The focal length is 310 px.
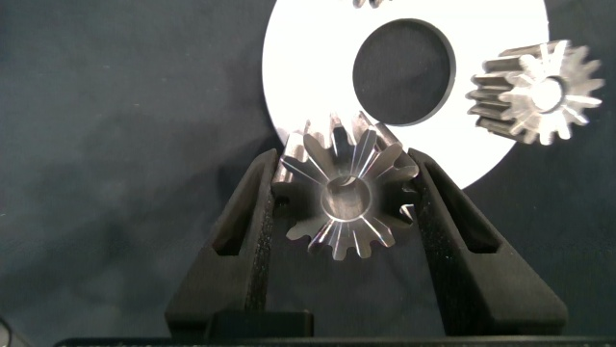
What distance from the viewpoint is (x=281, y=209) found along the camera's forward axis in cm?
10.8

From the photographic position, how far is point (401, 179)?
0.103 metres

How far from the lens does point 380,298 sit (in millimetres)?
192

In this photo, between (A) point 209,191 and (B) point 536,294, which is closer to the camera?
(B) point 536,294

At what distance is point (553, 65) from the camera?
12.3cm

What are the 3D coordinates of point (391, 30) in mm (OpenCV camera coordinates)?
(38, -70, 151)

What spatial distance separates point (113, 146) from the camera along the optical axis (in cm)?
16.7

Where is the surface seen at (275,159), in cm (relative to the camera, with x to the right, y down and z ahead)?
(-1.3, -0.5, 11.4)

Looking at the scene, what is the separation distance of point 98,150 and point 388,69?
6.27 inches

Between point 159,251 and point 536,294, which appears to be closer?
point 536,294

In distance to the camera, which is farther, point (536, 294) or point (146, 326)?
point (146, 326)

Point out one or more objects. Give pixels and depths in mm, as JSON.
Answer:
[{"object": "slant-toothed gear", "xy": [344, 197], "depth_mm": 107}, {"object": "straight-toothed gear", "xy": [537, 93], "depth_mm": 124}]

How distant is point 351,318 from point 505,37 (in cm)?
17.7

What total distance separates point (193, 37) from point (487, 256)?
6.05 inches

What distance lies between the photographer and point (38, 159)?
0.170 metres

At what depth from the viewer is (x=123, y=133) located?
0.165 m

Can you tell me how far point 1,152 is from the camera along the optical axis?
6.63 inches
